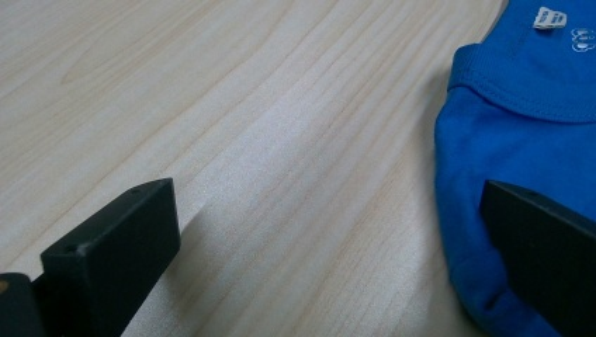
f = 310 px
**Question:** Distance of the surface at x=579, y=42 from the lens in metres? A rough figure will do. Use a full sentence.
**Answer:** Measured from the camera, the surface at x=579, y=42 is 0.14 metres away.

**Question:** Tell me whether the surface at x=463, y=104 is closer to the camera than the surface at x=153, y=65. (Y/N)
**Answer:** Y

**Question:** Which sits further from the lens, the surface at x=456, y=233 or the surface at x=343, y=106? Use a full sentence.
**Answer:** When the surface at x=343, y=106 and the surface at x=456, y=233 are compared by camera distance, the farther is the surface at x=343, y=106.

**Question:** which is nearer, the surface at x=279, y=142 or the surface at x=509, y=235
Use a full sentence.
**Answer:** In this photo, of the surface at x=279, y=142 and the surface at x=509, y=235, the one closer to the camera is the surface at x=509, y=235.

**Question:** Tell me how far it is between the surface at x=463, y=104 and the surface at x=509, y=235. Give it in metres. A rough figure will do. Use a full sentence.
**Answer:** The estimated distance from the surface at x=509, y=235 to the surface at x=463, y=104 is 0.05 metres.

